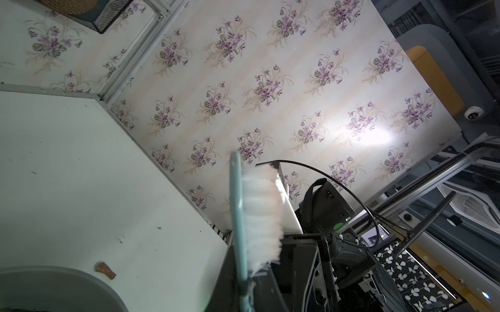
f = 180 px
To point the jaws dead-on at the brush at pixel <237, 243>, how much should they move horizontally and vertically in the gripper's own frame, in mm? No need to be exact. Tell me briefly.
Shift 4 mm to the left and 22 mm up.
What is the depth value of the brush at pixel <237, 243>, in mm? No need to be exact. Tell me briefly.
The depth is 75 mm.
